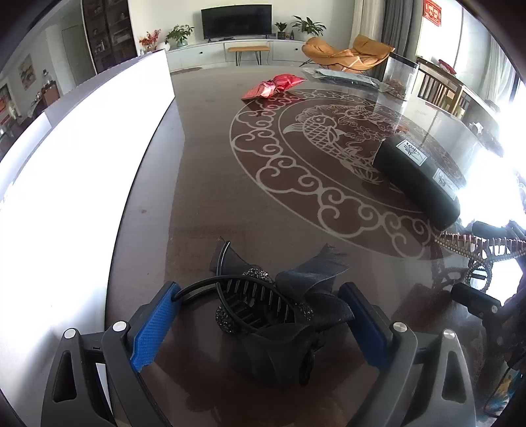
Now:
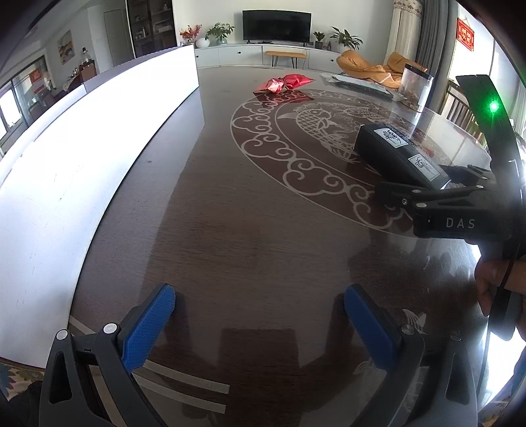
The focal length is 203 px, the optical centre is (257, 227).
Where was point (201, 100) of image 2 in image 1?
[179, 113]
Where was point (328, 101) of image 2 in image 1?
[324, 102]
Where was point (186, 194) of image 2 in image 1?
[209, 258]
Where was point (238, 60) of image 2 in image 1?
[200, 60]
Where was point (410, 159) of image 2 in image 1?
[434, 178]
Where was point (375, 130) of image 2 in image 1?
[397, 145]
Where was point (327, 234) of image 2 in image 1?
[377, 280]
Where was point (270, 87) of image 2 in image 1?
[262, 93]
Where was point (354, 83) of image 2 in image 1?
[341, 77]
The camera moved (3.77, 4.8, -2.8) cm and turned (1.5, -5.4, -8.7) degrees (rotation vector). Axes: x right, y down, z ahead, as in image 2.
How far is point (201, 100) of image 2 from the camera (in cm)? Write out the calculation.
Same point in image 1: (179, 113)
Lens distortion: too large to triangulate
Depth by eye ≈ 28.5 cm
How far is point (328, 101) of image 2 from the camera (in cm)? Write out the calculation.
Same point in image 1: (324, 102)
Lens distortion: too large to triangulate
Depth by eye ≈ 28.5 cm
